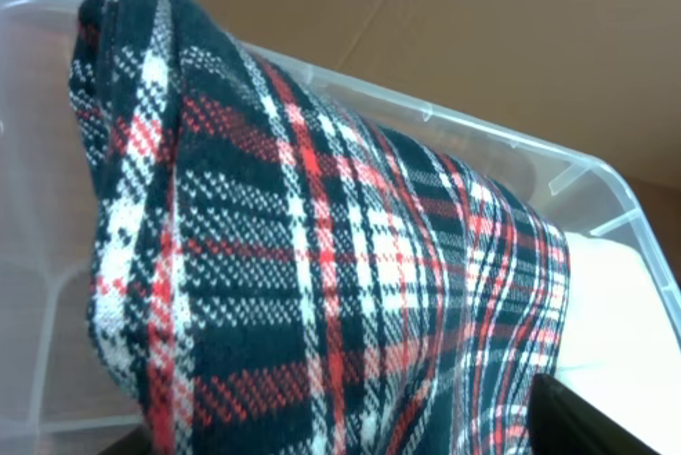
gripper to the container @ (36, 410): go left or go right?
left

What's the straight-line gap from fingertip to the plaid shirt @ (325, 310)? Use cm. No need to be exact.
approx. 3 centimeters

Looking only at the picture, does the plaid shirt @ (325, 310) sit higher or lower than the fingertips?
higher

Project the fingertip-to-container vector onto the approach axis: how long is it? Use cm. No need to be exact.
approx. 6 centimeters

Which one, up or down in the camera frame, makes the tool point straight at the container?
down

